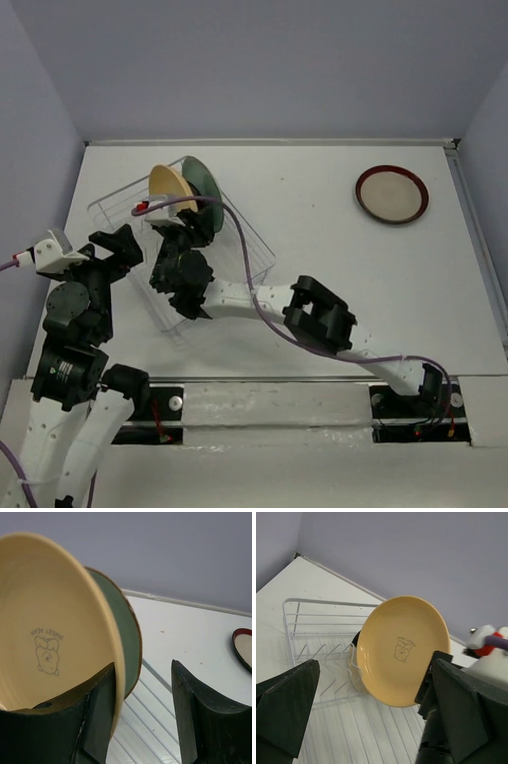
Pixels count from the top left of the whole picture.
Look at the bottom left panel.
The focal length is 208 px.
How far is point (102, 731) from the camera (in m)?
0.10
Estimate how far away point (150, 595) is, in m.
0.64
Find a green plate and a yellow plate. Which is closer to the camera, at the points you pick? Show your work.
Green plate: pixel (124, 630), depth ≈ 24.6 cm
Yellow plate: pixel (35, 632), depth ≈ 19.4 cm
Comparison: 19.4 < 24.6
Closer to the camera: yellow plate
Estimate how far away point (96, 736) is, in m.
0.09
